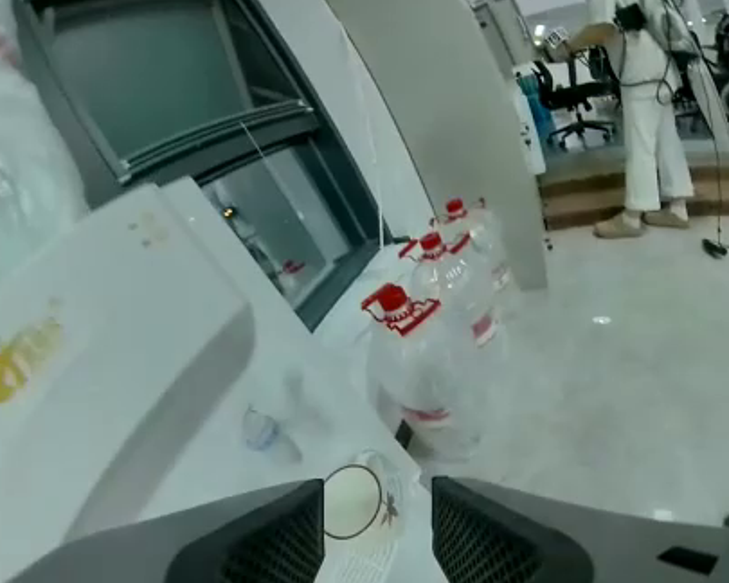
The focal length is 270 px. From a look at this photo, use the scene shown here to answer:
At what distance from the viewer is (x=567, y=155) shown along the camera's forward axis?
2093 millimetres

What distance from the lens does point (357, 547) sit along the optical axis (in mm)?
239

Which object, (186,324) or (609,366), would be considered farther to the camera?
(609,366)

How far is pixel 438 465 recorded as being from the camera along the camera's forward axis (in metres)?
0.706

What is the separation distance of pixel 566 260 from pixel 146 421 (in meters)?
1.736

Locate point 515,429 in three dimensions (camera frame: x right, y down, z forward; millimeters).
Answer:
(465, 404, 683)

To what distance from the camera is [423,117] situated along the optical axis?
1.056 m

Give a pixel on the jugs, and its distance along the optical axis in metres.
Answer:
[432,360], 0.584 metres

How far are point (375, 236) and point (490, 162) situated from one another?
2.289ft

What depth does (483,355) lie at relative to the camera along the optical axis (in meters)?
0.870

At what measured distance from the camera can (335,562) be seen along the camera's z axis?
0.222m

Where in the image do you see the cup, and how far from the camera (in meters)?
(353, 502), 0.264 meters

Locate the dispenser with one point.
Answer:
[87, 378]

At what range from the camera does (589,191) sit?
1.671 metres

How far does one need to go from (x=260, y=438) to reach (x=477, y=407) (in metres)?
0.663

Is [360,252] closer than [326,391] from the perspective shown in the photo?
No

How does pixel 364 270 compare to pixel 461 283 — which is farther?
pixel 364 270

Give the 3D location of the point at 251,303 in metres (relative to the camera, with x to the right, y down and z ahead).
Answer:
(-0.089, 0.007, 0.207)

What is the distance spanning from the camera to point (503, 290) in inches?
43.08

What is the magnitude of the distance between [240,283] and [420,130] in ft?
3.826
